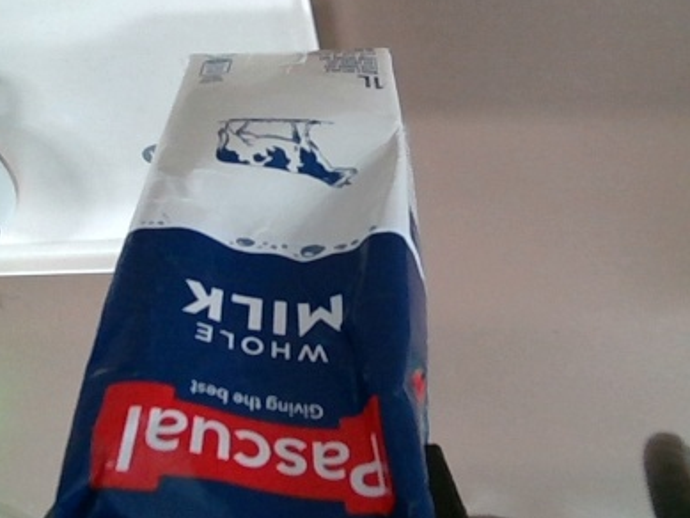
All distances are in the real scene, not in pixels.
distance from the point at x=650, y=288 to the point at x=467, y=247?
0.113 m.
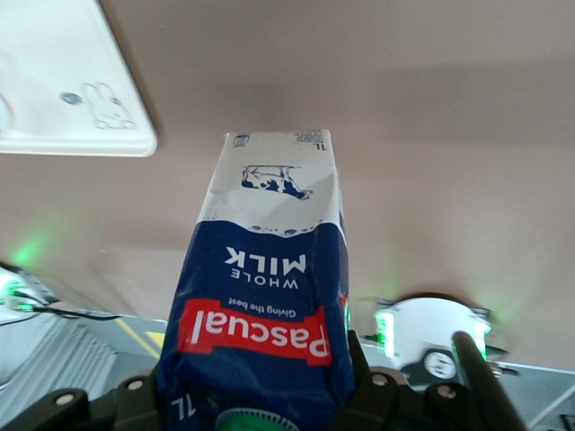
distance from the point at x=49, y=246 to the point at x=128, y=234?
0.239 m.
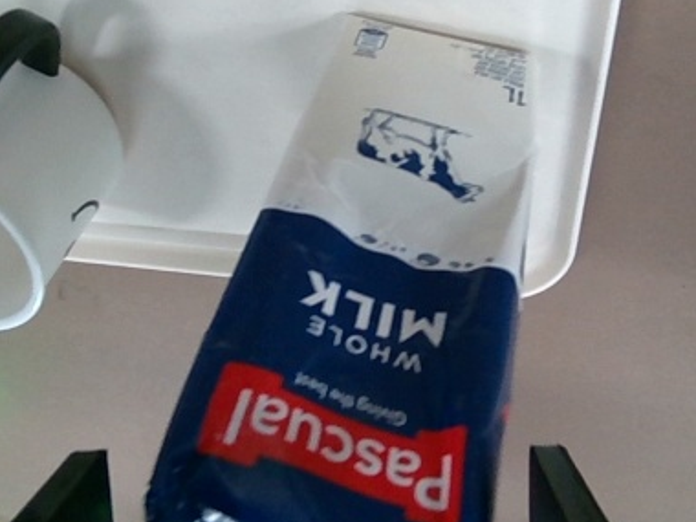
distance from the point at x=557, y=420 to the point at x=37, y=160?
0.313 m.
